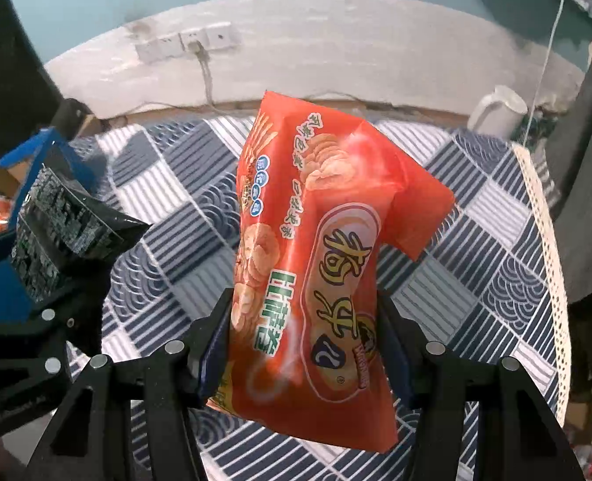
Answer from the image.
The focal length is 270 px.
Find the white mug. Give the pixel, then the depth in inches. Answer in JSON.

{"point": [497, 112], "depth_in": 21.1}

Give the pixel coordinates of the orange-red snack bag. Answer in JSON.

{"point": [316, 260]}

